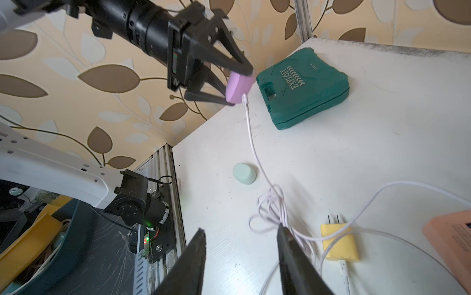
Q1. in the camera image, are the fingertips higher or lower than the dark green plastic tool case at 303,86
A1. The fingertips are lower in the camera image.

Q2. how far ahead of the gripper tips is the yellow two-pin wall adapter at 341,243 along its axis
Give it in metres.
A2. It's 0.090 m.

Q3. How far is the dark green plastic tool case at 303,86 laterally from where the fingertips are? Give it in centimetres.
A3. About 15.9 cm right, I think.

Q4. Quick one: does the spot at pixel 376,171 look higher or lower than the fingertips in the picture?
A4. In the picture, the spot at pixel 376,171 appears higher than the fingertips.

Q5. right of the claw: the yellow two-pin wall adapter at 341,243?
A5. Yes

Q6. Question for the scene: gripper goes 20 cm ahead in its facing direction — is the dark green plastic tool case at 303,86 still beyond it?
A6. Yes

